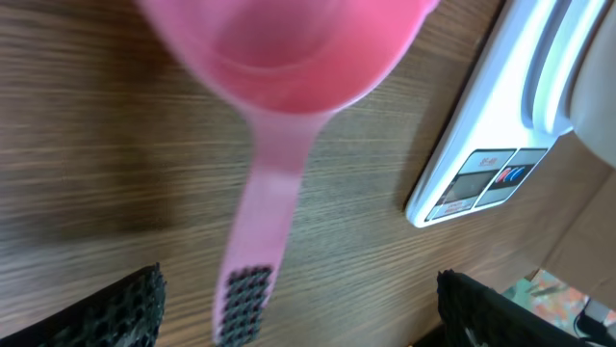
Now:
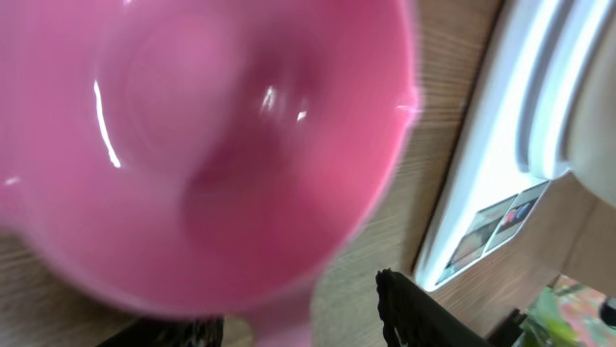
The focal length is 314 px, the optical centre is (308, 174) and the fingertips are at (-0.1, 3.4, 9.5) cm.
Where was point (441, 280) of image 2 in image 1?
[430, 217]
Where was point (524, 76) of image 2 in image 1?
[542, 17]
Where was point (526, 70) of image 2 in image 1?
[544, 12]
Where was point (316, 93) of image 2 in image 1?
out of view
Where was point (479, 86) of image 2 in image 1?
[498, 23]
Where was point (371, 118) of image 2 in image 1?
out of view
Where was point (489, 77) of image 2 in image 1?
[509, 14]
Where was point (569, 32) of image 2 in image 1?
out of view
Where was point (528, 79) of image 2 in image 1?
[547, 20]
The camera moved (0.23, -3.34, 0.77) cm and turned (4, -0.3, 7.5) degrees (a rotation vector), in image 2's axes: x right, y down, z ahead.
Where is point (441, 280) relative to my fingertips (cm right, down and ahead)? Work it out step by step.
Match in image 1: (430, 217)
Lens distortion: small
Corrected for the turn = (430, 217) rotated by (-4, 0.3, -7.5) degrees = (439, 223)
Parallax in y = 223 - 280 = -57 px
Pixels from centre = 223 - 174 = 49 px
Depth = (focal length · move down - pixels from centre · move ahead) / parallax = (314 · (-3.34) - 49 · 0.77) / (-57) = (-1048.76 - 37.73) / (-57) = -1086.49 / (-57) = 19.1 cm
Right of the camera = (x - centre x) · depth / focal length = (441 - 308) · 19.1 / 314 = 8.1 cm
Down from the camera = (y - centre y) · depth / focal length = (280 - 174) · 19.1 / 314 = 6.4 cm
Offset = (right, down, depth) - fingertips = (8.1, 6.4, 19.1) - (-0.1, 3.4, 9.5) = (8.2, 3.0, 9.6) cm
If I closed now, would that point be between the fingertips? no
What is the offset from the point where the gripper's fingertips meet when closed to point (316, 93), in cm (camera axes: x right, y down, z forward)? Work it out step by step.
Match in image 1: out of view, so can't triangulate
Depth ≈ 8.6 cm
Right of the camera = (x - centre x) · depth / focal length = (316 - 308) · 8.6 / 314 = 0.2 cm
Down from the camera = (y - centre y) · depth / focal length = (93 - 174) · 8.6 / 314 = -2.2 cm
Offset = (right, down, depth) - fingertips = (0.2, -2.2, 8.6) - (-0.1, 3.4, 9.5) = (0.3, -5.6, -0.9) cm
If I closed now, would that point be between the fingertips? no
